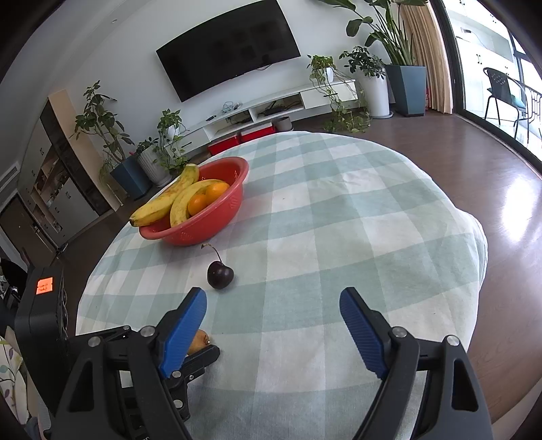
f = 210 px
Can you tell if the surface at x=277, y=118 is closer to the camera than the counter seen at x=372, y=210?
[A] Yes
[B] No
B
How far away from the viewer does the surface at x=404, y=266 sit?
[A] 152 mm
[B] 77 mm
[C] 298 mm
A
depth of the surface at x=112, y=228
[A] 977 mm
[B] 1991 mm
B
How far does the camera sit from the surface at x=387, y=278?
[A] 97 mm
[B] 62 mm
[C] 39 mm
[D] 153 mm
D
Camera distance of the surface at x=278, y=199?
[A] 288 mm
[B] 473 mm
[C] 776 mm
A
